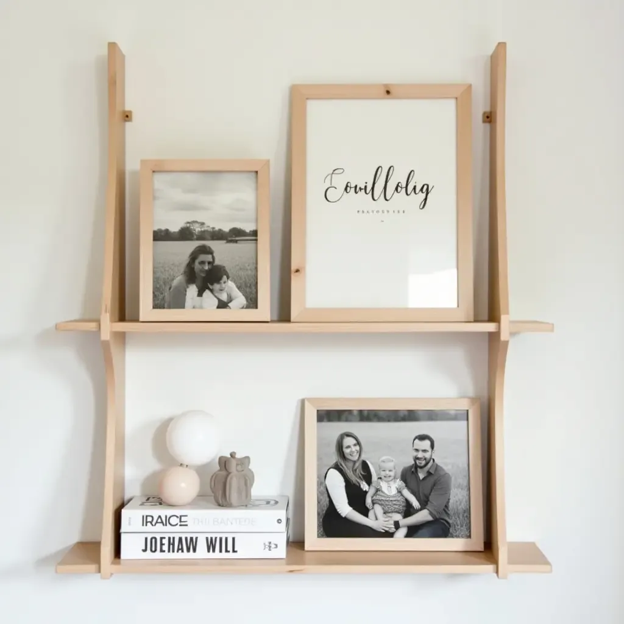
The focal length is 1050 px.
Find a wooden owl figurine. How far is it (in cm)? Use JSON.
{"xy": [233, 481], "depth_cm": 148.6}
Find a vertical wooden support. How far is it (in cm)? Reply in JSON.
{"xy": [499, 309], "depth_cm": 148.1}
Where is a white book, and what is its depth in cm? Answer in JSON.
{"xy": [203, 546], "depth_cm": 148.0}
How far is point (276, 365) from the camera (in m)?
1.561
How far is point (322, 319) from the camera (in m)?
1.493
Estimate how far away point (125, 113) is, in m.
1.548
